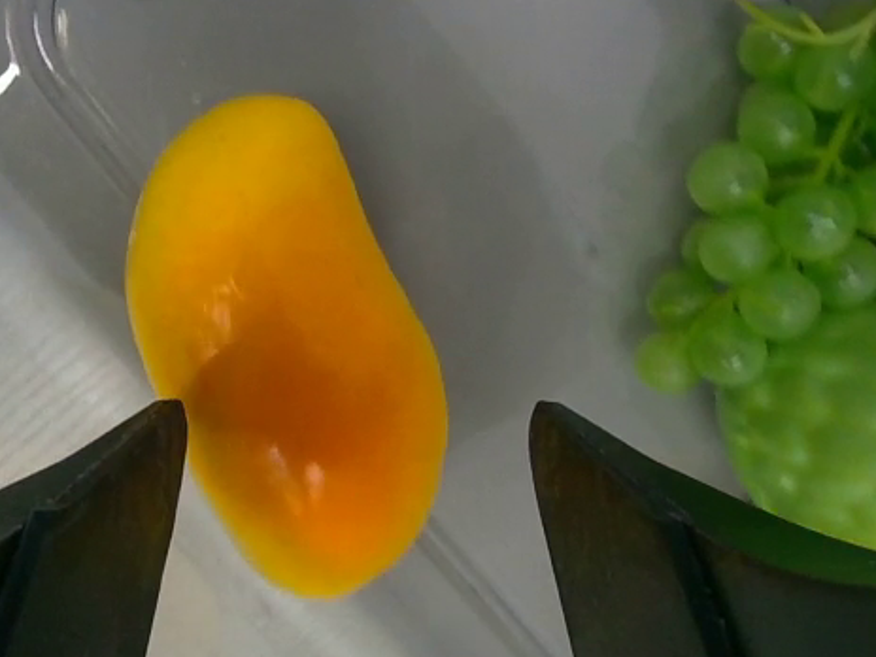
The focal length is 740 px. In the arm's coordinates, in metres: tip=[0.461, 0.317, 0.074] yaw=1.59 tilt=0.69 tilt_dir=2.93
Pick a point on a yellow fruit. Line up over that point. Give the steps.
Yellow fruit: pixel (272, 316)
Spot straight below the gripper: (346, 402)
Error right in the picture ≈ -0.015 m
Error up in the picture ≈ 0.018 m
Picture right, in the arm's axes = (cos(yaw), sin(yaw)) = (cos(1.59), sin(1.59)) = (-0.019, 1.000)
Picture up, in the arm's axes = (-sin(yaw), cos(yaw)) = (-1.000, -0.019)
Move = error right * picture right + error up * picture up = -0.015 * (-0.019, 1.000) + 0.018 * (-1.000, -0.019) = (-0.018, -0.015) m
Target = tip + move = (0.461, 0.317) + (-0.018, -0.015) = (0.443, 0.302) m
Length of the move = sqrt((-0.018)^2 + (-0.015)^2) = 0.023 m
Lined up before moving (within 0.02 m)? 0.023 >= 0.02, so no
